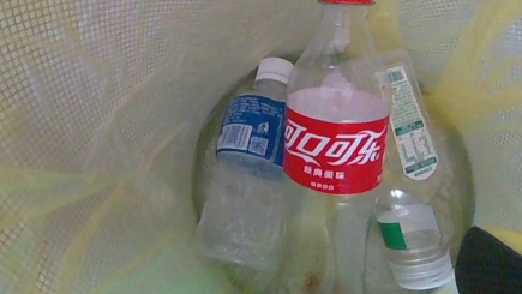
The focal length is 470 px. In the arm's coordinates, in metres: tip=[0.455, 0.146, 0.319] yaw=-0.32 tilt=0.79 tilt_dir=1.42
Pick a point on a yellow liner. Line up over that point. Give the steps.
Yellow liner: pixel (79, 28)
Where the gripper would land: (286, 239)
Offset right in the picture ≈ -0.078 m
Offset up in the picture ≈ 0.091 m
Picture right, in the arm's axes = (cos(yaw), sin(yaw)) = (cos(-0.32), sin(-0.32)) = (0.949, -0.315)
Picture up, in the arm's axes = (-sin(yaw), cos(yaw)) = (0.315, 0.949)
Move = offset right · picture right + offset up · picture up = -0.078 · (0.949, -0.315) + 0.091 · (0.315, 0.949) = (-0.045, 0.111) m
Target = tip + move = (0.455, 0.146) + (-0.045, 0.111) = (0.410, 0.257) m
Length of the move = √((-0.045)² + 0.111²) = 0.120 m
Already lined up (within 0.02 m)? 0.120 ≥ 0.02, so no
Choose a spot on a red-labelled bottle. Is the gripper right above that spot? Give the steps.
Red-labelled bottle: pixel (336, 141)
Where the gripper would land: (286, 239)
Offset right in the picture ≈ 0.035 m
Offset up in the picture ≈ 0.054 m
Picture right, in the arm's axes = (cos(yaw), sin(yaw)) = (cos(-0.32), sin(-0.32)) = (0.949, -0.315)
Picture up, in the arm's axes = (-sin(yaw), cos(yaw)) = (0.315, 0.949)
Move = offset right · picture right + offset up · picture up = 0.035 · (0.949, -0.315) + 0.054 · (0.315, 0.949) = (0.050, 0.040) m
Target = tip + move = (0.455, 0.146) + (0.050, 0.040) = (0.505, 0.186) m
Length of the move = √(0.050² + 0.040²) = 0.064 m
Lined up (within 0.02 m)? 0.064 ≥ 0.02, so no
